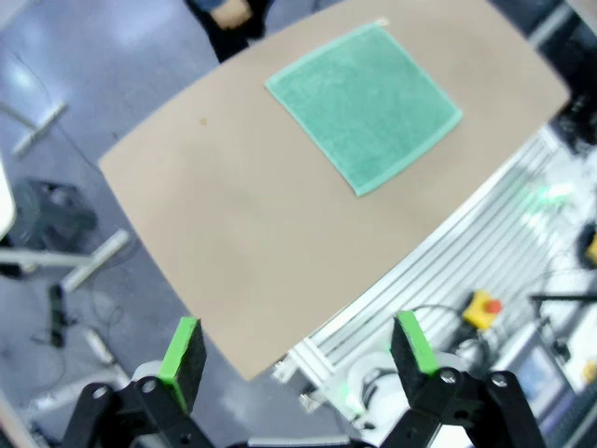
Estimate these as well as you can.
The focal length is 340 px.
1. Say whether the surface at (56, 212) is located less than 0.5 meters from the camera that shot this. Write 1 for yes and 0 for no.
0
2. How far away from the viewer does the surface at (44, 214) sit (meters)? No need to be exact.
1.2 meters
3. Given 0.44 meters, is the surface at (557, 307) nearer the camera than that? Write 1 for yes and 0 for no.
0
4. Measure the straight-line distance from the surface at (28, 164) to the surface at (505, 343). Report lengths in meters. No need to be exact.
2.5 meters
5. What's the z-distance of the surface at (28, 164) from the camera (meters)? No need to be exact.
1.6 meters
6. Is the distance from the camera to the surface at (86, 33) smaller than the distance from the camera to the surface at (443, 348)? Write 1 for yes and 0 for no.
0
7. Could you estimate how far the surface at (505, 343) is from the camera (meters)? No need to be exact.
0.8 meters
